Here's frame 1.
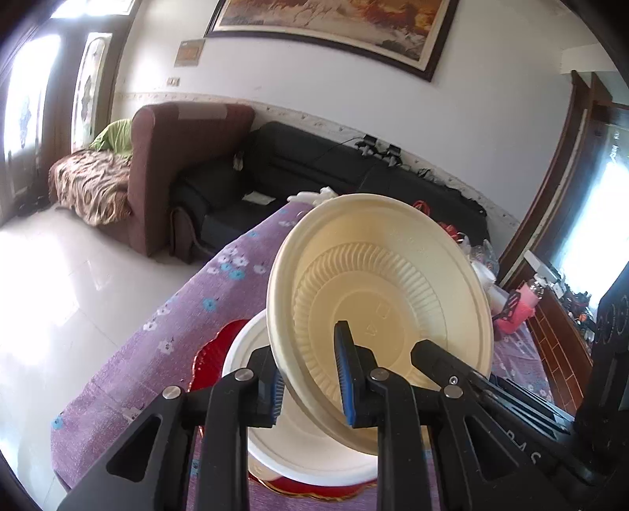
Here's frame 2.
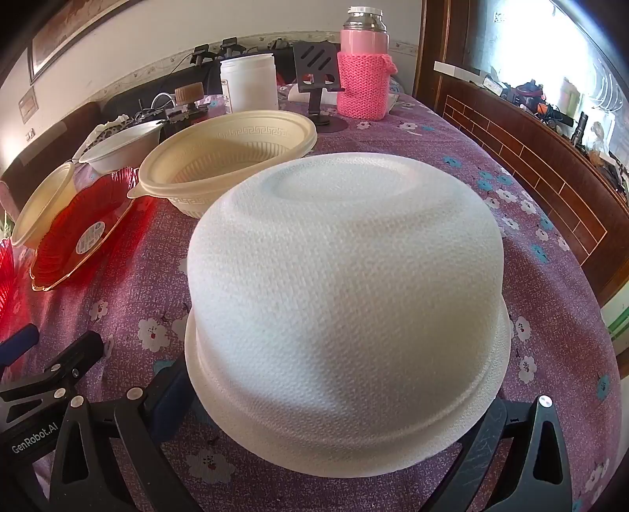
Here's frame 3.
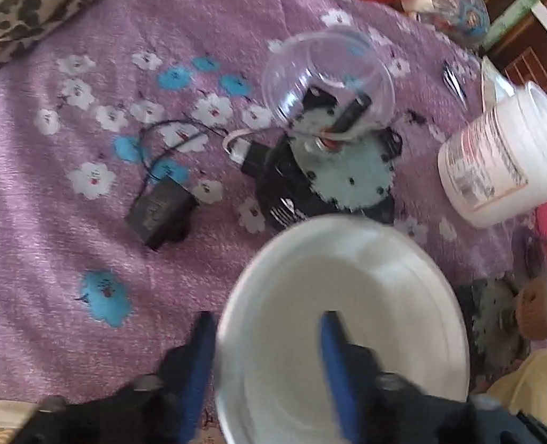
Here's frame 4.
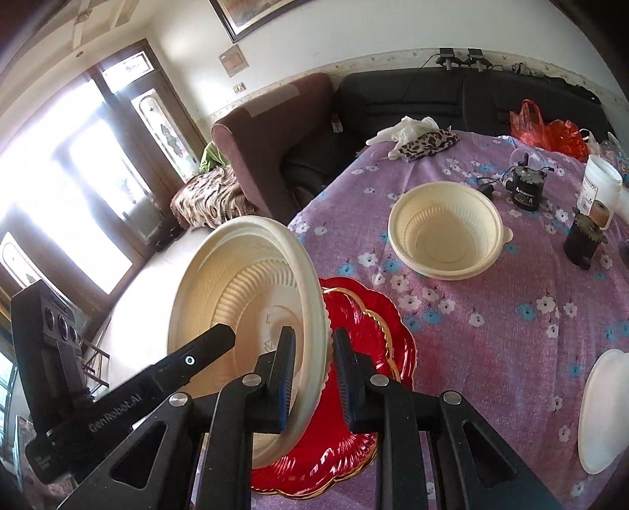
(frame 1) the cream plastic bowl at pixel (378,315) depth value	154mm
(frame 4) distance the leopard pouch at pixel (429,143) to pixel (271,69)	1929mm
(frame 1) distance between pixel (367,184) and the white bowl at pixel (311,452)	1493mm
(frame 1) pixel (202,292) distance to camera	319mm
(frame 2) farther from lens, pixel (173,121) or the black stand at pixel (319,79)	the black stand at pixel (319,79)
